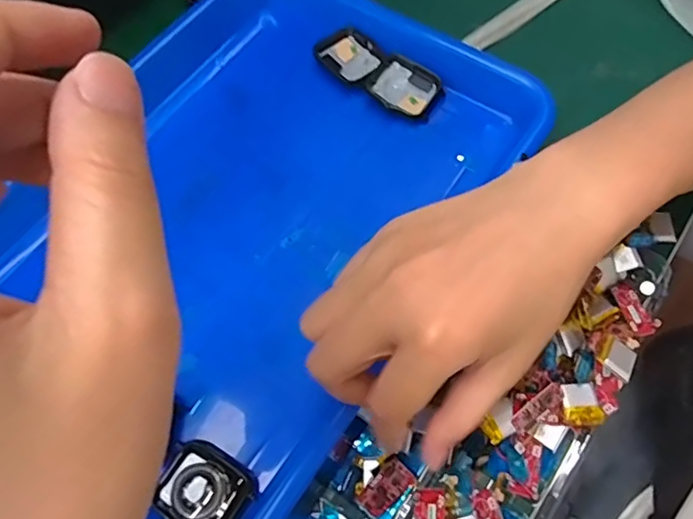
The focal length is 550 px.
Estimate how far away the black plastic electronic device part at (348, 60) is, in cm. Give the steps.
Edges: (330, 35), (371, 76)
Physical size ~ 3.9 cm
Size in pixels = sqrt((371 - 330)**2 + (76 - 35)**2) = 58 px
Depth = focal length * physical size / size in pixels = 550 * 3.9 / 58 = 37.0 cm
